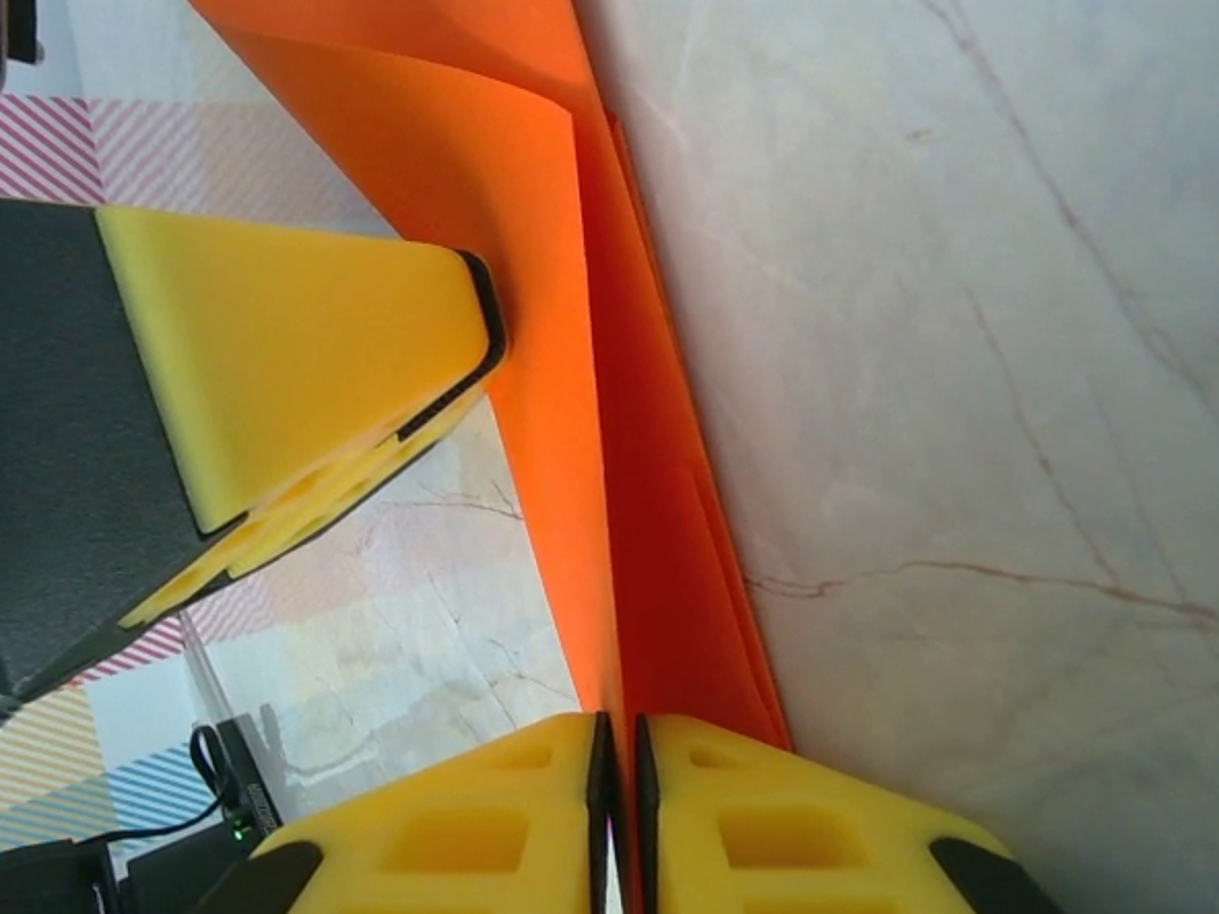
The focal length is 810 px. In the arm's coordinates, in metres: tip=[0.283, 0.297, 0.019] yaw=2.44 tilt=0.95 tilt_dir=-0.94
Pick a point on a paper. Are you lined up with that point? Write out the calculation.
Paper: at (603, 428)
Where the gripper would land if lowered straight down: (689, 723)
Gap right in the picture ≈ -0.011 m
Gap up in the picture ≈ 0.035 m
Picture right, in the arm's axes = (cos(yaw), sin(yaw)) = (cos(2.44), sin(2.44)) = (-0.764, 0.645)
Picture up, in the arm's axes = (-sin(yaw), cos(yaw)) = (-0.645, -0.764)
Move = gap right × picture right + gap up × picture up = -0.011 × (-0.764, 0.645) + 0.035 × (-0.645, -0.764) = (-0.014, -0.034) m
Target = tip + move = (0.283, 0.297) + (-0.014, -0.034) = (0.269, 0.263) m
Length of the move = √((-0.014)² + (-0.034)²) = 0.037 m
Lined up (within 0.02 m)? 0.037 ≥ 0.02, so no
